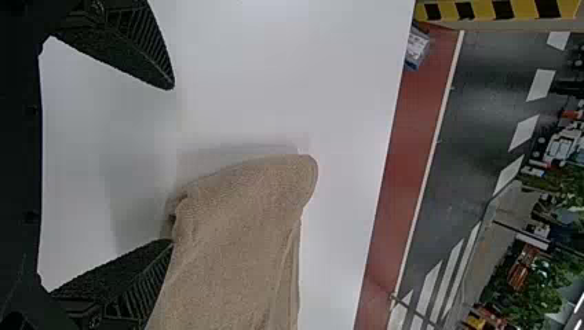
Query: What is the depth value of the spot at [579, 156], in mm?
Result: Close to 8077 mm.
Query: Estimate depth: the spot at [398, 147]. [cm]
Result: I'd say 236.9 cm.
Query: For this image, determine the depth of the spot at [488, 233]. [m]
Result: Approximately 6.664 m.
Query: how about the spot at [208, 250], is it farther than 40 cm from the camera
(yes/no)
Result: no
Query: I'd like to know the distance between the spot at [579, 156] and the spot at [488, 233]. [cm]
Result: Roughly 410.7 cm in a straight line.
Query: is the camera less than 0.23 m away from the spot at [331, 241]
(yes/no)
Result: no
